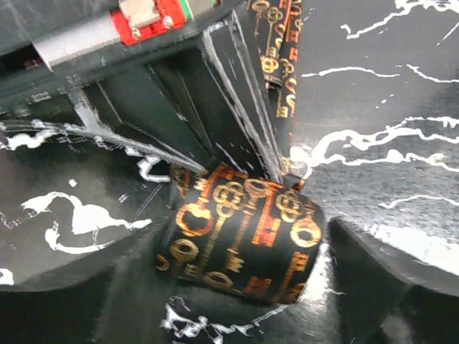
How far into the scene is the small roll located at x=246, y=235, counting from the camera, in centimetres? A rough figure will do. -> In this image, the depth of the small roll located at x=246, y=235 is roughly 11 centimetres.
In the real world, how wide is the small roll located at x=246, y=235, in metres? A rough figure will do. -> The physical width of the small roll located at x=246, y=235 comes out to 0.05 metres.
